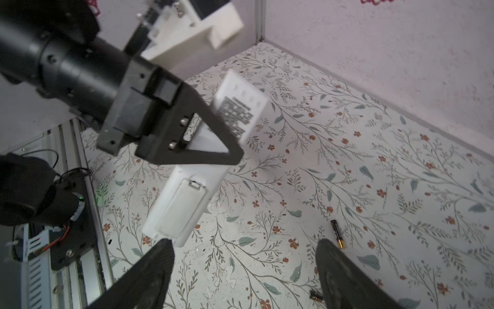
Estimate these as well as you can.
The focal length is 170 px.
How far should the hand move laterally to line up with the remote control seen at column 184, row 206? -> 0.059m to the left
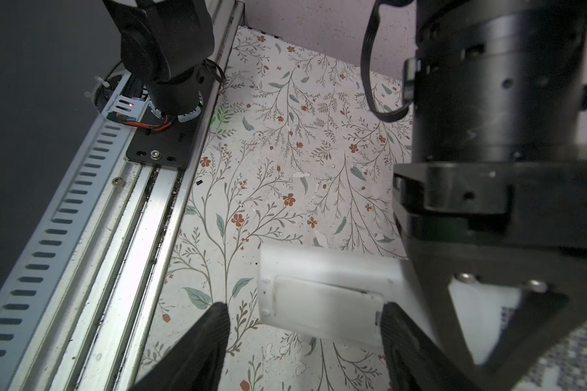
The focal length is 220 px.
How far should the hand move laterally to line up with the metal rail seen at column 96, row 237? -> 0.224m to the left
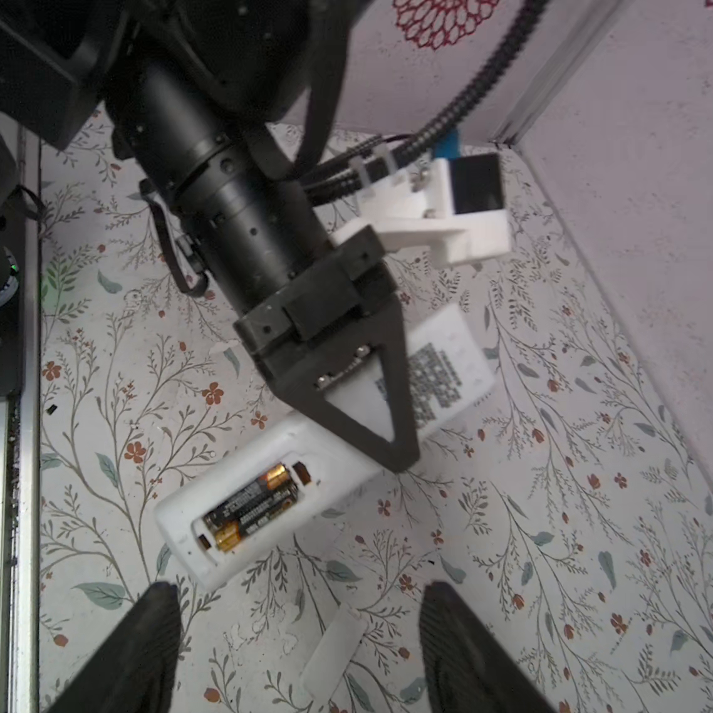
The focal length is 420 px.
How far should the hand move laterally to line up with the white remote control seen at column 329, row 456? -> 0.016m to the right
